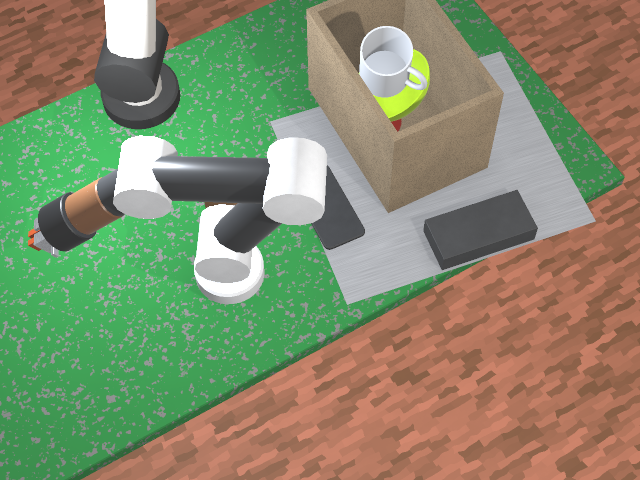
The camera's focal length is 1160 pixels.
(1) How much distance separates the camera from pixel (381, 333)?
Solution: 8.7 ft
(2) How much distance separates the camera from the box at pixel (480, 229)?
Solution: 6.3 ft
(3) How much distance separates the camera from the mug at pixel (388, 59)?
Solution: 6.4 ft
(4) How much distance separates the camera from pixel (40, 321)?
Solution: 6.2 ft
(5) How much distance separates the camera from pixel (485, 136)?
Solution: 6.3 ft
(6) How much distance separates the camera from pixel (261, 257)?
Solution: 6.3 ft
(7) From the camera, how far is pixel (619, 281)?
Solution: 8.9 ft
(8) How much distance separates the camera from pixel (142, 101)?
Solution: 6.6 ft
